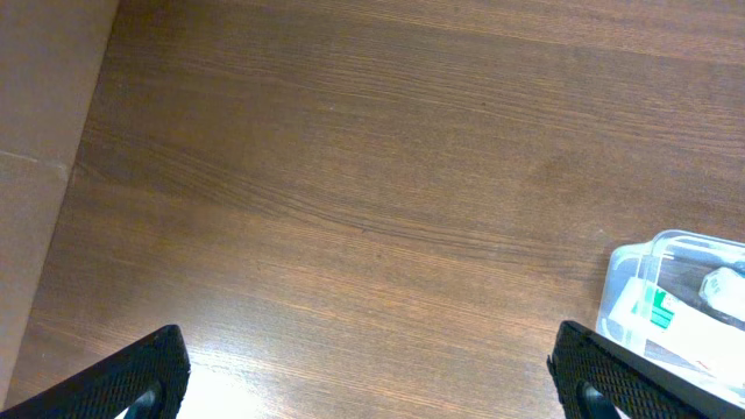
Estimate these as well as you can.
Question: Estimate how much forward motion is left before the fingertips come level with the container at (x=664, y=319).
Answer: 216 millimeters

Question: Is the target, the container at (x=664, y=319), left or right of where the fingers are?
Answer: Right

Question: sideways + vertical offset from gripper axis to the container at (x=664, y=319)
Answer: Right by 288 millimeters, down by 189 millimeters

